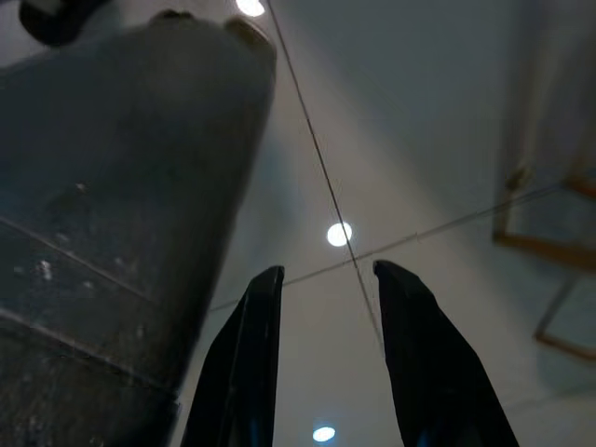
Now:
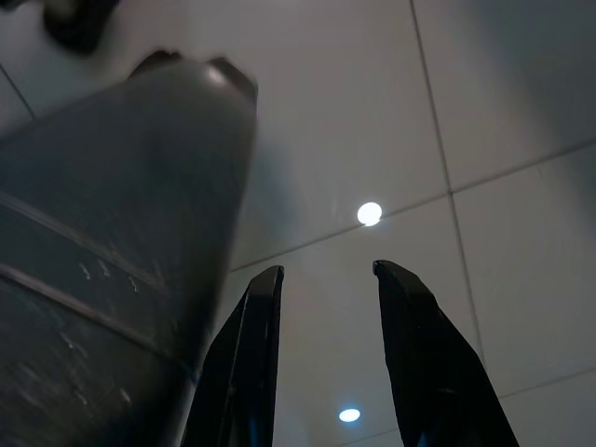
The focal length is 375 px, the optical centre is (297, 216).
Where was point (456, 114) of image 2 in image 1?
[351, 176]
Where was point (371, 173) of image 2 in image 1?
[283, 230]
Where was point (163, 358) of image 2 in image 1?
on the gripper
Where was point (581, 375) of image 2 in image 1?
hidden
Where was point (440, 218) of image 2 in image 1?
[347, 261]
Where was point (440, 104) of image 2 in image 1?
[337, 169]
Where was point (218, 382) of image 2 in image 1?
on the gripper
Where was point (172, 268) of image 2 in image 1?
on the gripper
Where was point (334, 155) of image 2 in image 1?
[249, 217]
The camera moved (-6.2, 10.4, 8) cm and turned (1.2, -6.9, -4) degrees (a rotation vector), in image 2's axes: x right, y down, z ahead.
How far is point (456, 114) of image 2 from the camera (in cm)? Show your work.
Same point in image 1: (351, 176)
Lens distortion: small
Corrected for the turn = (351, 176) rotated by (-1.2, 6.9, 4) degrees = (400, 189)
Shift in y = 189 - 114 = 75 px
Pixels from centre = 189 - 216 = -27 px
Depth = (focal length · move down - pixels from centre · move ahead) / shift = (375 · 10.4 - (-27) · 8) / 75 = (3900 - (-216)) / 75 = 4116 / 75 = 54.9 cm
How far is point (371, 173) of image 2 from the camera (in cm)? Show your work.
Same point in image 1: (283, 230)
Lens distortion: small
Corrected for the turn = (283, 230) rotated by (-1.2, 6.9, 4) degrees = (327, 238)
Shift in y = 238 - 173 = 65 px
Pixels from centre = 238 - 216 = 22 px
Depth = (focal length · move down - pixels from centre · move ahead) / shift = (375 · 10.4 - 22 · 8) / 65 = (3900 - 176) / 65 = 3724 / 65 = 57.3 cm
